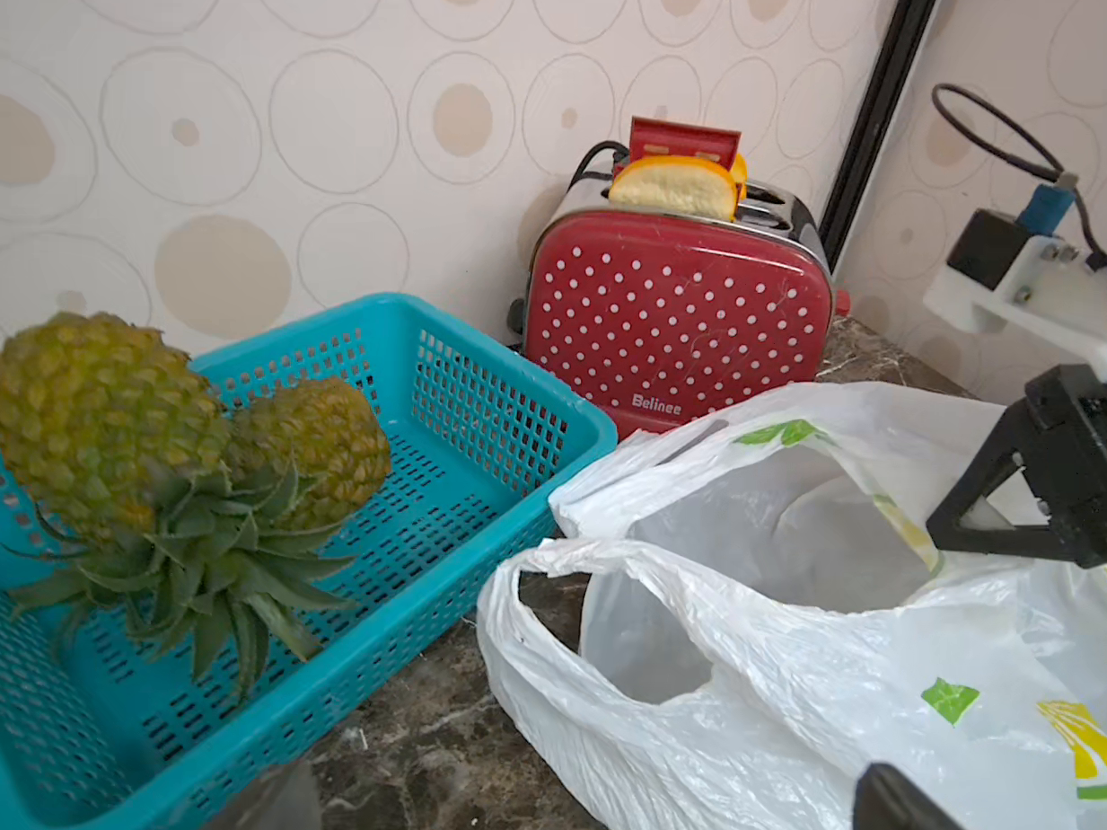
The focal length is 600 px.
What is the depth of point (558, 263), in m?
0.48
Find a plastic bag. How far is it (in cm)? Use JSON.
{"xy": [1055, 689], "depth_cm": 28.2}
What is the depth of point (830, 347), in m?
0.74
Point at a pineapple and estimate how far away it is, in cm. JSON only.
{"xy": [312, 430], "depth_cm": 40.1}
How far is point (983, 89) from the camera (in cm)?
68.1
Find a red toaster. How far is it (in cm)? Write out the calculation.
Location: (678, 314)
Edge pixels: (540, 235), (817, 369)
Size in the image = sqrt((817 - 540)**2 + (369 - 235)**2) = 308 px
Physical size ~ 24.5 cm
Distance = focal length * physical size / size in the image = 600 * 24.5 / 308 = 47.7 cm
